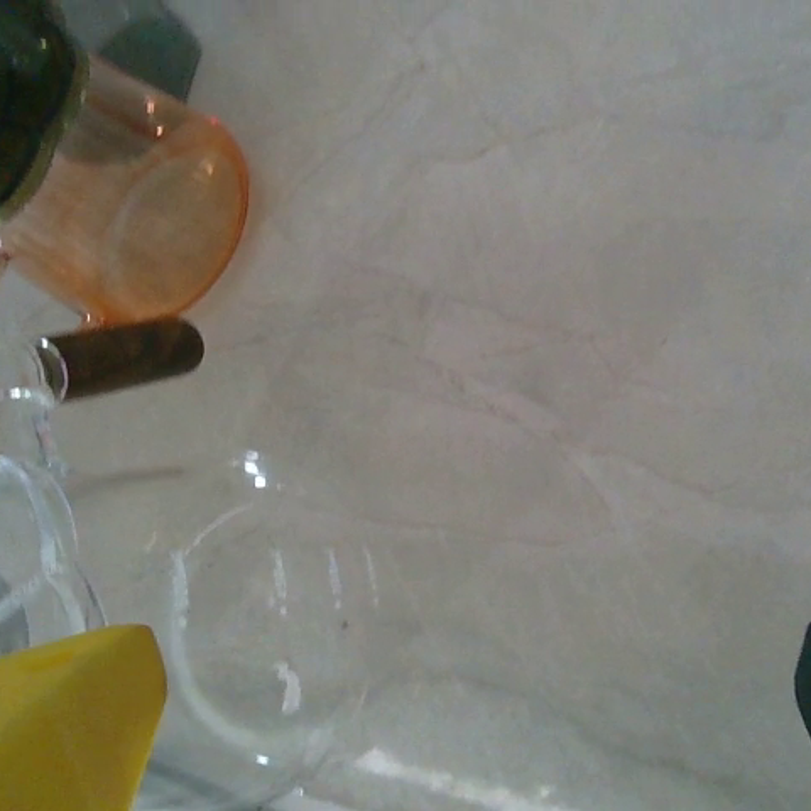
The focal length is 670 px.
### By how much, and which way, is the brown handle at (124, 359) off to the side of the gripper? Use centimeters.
left 11.1

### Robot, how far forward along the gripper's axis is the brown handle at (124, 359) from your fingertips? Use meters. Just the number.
0.126

